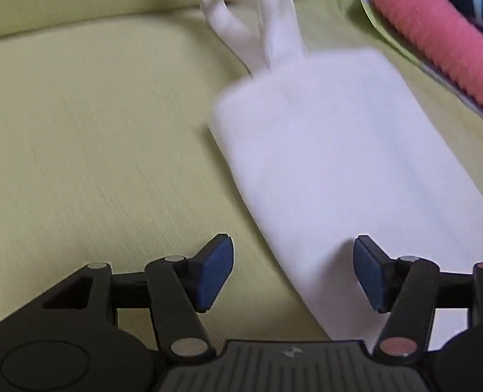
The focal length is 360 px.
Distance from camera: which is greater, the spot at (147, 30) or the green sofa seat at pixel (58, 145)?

The spot at (147, 30).

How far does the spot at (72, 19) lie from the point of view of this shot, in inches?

Approx. 11.5 in.

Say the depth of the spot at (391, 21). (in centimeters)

Approx. 45.6 cm.

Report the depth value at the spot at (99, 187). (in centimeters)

Approx. 19.0 cm.

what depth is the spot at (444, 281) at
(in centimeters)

Approx. 8.5 cm.

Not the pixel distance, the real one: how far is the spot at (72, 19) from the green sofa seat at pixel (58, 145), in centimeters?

Approx. 17.5 cm.

